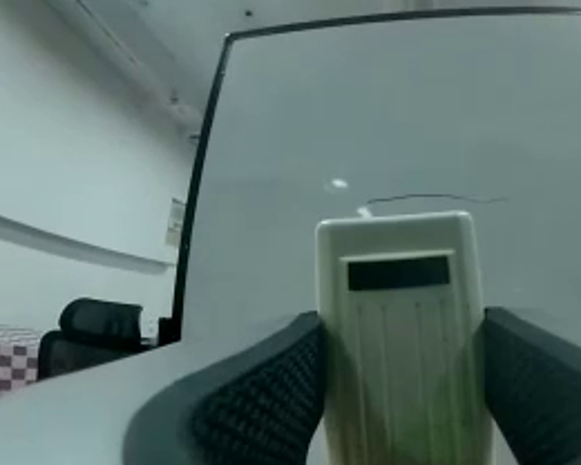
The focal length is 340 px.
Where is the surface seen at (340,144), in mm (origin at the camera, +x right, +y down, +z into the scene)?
(84, -153, 573)

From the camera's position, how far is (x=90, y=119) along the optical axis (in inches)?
124.12

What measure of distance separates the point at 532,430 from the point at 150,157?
14.585 ft

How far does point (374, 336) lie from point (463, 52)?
63.3cm

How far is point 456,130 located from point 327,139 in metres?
0.231

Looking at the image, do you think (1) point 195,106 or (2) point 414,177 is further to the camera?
(1) point 195,106

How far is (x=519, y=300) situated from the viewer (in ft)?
1.390

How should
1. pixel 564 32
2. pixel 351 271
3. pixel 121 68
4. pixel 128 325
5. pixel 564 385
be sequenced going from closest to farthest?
pixel 564 385, pixel 351 271, pixel 564 32, pixel 128 325, pixel 121 68

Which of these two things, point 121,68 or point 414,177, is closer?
point 414,177

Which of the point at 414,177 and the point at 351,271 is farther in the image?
the point at 414,177

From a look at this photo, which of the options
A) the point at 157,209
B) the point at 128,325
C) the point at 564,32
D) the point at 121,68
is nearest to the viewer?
the point at 564,32

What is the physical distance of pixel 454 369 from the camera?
9.1cm

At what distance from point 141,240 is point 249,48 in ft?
12.254

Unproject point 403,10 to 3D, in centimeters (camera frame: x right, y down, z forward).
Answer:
(93.2, -200.4, 248.4)

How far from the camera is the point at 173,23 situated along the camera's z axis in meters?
3.009

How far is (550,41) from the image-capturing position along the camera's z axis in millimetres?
454

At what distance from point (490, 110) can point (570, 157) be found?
16.5 centimetres

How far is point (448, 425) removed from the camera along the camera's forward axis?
0.294 ft

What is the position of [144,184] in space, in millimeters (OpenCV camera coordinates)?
(-1723, -506, 4005)

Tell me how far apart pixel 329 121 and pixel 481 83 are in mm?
294

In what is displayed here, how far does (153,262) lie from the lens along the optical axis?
14.085 ft

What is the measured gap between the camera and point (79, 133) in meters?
3.069

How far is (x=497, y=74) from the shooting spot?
488 millimetres
